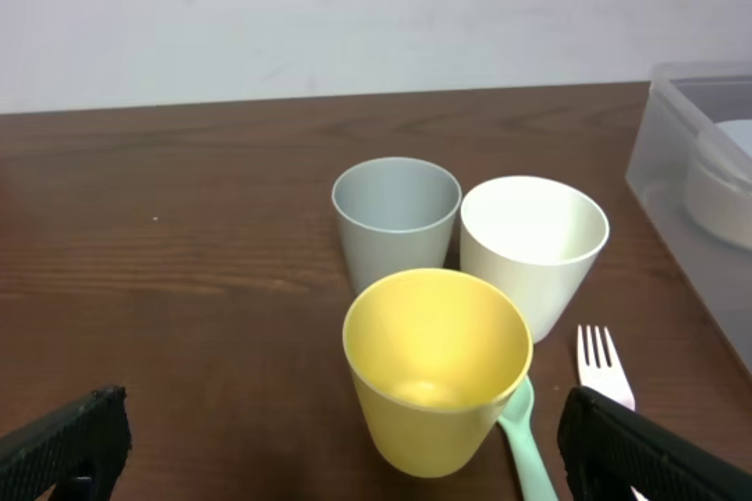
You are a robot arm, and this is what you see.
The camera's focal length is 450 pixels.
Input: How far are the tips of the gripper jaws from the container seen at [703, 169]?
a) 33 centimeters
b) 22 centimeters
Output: a) 33 centimeters
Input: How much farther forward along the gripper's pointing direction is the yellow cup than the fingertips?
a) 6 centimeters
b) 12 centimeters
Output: b) 12 centimeters
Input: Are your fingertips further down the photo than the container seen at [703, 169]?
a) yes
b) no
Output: a) yes
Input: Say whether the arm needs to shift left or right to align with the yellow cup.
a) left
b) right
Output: b) right
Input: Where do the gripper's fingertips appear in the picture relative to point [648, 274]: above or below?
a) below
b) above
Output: a) below
